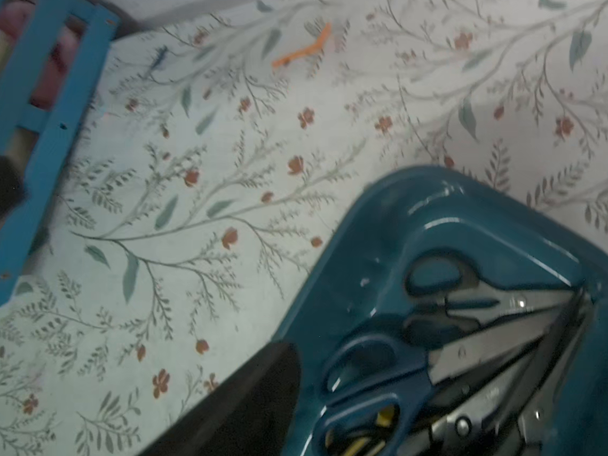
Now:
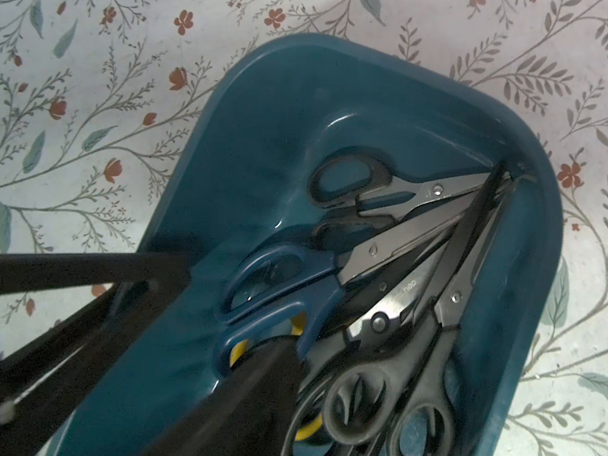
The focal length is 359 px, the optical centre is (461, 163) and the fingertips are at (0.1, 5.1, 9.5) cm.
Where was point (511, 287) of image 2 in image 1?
[591, 411]
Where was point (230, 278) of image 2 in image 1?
[328, 358]
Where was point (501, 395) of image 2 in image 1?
out of view
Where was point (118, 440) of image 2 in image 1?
out of view
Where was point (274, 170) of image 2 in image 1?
[375, 262]
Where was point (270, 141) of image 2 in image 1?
[377, 240]
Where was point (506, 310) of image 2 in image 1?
[585, 433]
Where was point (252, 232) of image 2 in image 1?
[349, 316]
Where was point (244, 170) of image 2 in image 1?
[353, 261]
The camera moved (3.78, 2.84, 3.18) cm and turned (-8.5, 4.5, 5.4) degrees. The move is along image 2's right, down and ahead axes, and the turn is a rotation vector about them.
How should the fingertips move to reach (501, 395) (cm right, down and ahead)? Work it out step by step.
Match in image 1: out of view, so can't triangulate
Depth ≈ 13.4 cm
Right of the camera ≈ 1.5 cm
Down from the camera ≈ 8.1 cm
From the fingertips = (right, down, depth) − fingertips = (1.5, 8.1, 13.4) − (0.1, 5.1, 9.5) = (1.4, 3.0, 3.9) cm
Is that point where the fingertips would close? no
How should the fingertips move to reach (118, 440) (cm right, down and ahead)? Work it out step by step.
Match in image 1: out of view, so can't triangulate
Depth ≈ 17.3 cm
Right of the camera ≈ -16.6 cm
Down from the camera ≈ 12.5 cm
From the fingertips = (right, down, depth) − fingertips = (-16.6, 12.5, 17.3) − (0.1, 5.1, 9.5) = (-16.7, 7.4, 7.8) cm
Is that point where the fingertips would close? no
